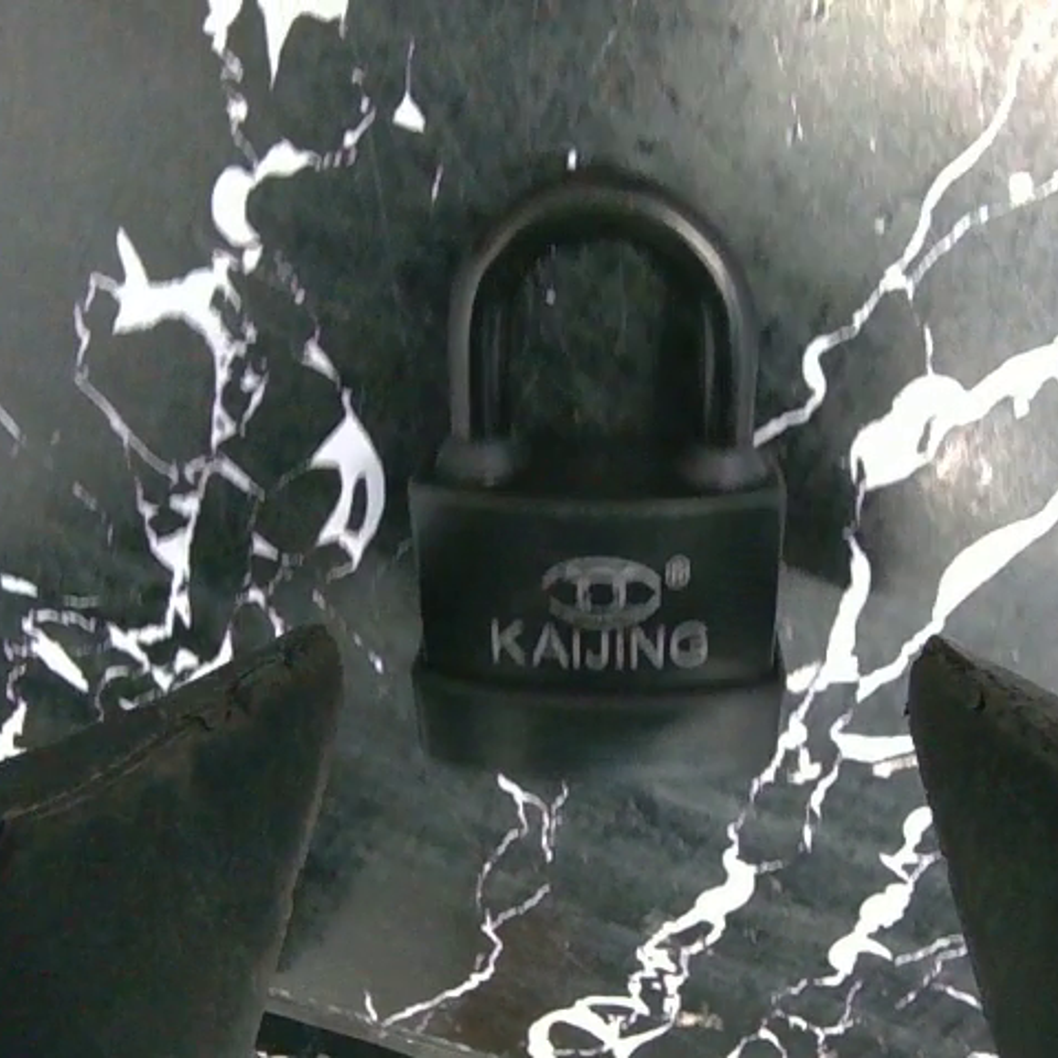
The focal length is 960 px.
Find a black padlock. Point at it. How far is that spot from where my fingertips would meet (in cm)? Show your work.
Where the fingertips would meet: at (622, 651), depth ~ 14.9 cm
Black padlock: at (598, 549), depth ~ 13.0 cm
Ahead = object depth - fingertip depth = 13.0 - 14.9 = -1.9 cm
Right of the fingertips ~ -0.3 cm
Down from the fingertips ~ -1.6 cm
Total distance = sqrt(ahead**2 + right**2 + down**2) = sqrt((-1.9)**2 + (-0.3)**2 + (-1.6)**2) = 2.5 cm
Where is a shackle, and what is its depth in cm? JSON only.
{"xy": [598, 208], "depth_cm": 12.3}
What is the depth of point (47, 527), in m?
0.16
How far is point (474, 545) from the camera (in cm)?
13.2
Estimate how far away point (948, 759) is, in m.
0.13
